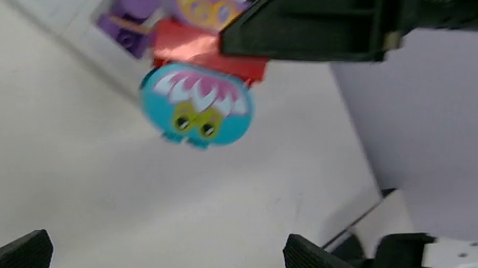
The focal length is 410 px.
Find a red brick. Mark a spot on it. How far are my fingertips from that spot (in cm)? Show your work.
Where the fingertips would meet: pixel (165, 239), depth ≈ 14.9 cm
Red brick: pixel (209, 46), depth ≈ 21.8 cm
Forward = object depth - fingertip depth = 21.8 - 14.9 = 6.9 cm
Right of the fingertips ≈ 2.0 cm
Down from the fingertips ≈ -9.4 cm
Total distance = √(forward² + right² + down²) = √(6.9² + 2.0² + (-9.4)²) = 11.8 cm
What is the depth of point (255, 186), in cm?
56.4
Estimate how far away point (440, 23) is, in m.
0.247
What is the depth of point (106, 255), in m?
0.405
